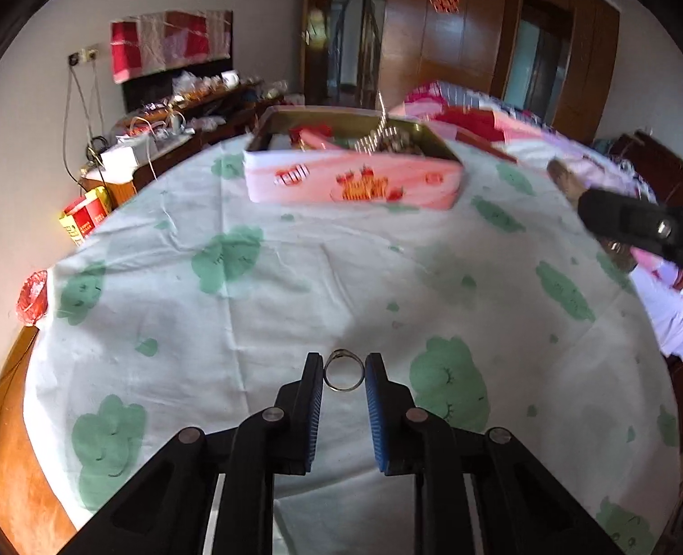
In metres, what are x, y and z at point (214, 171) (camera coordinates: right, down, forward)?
(-0.136, -0.116, 0.262)

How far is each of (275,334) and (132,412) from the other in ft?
0.287

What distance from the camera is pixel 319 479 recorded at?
0.090m

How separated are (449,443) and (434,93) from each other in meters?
1.478

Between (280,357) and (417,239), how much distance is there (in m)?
0.135

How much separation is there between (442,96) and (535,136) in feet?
2.120

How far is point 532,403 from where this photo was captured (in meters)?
0.116

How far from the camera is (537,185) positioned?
29.9 cm

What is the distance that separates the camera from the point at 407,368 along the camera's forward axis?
0.133m

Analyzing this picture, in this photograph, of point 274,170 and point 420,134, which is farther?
point 420,134

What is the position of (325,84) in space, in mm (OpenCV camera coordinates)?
(-220, -2671, 3150)

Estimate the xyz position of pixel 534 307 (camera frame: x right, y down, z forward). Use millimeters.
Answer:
(140, 20, 165)

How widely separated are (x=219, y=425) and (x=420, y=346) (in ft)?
0.356

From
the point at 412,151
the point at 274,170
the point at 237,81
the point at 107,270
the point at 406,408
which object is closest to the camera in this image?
the point at 406,408

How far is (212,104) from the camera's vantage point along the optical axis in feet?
4.101

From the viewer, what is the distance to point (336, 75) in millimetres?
3445

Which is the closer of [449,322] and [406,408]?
[406,408]

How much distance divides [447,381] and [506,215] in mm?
207

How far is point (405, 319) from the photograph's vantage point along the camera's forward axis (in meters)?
0.154

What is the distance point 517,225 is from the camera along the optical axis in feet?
0.777

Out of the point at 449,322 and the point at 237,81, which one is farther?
the point at 237,81

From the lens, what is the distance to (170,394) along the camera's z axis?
0.346ft

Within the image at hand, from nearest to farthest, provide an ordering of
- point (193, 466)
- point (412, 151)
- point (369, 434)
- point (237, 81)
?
point (193, 466) < point (369, 434) < point (412, 151) < point (237, 81)
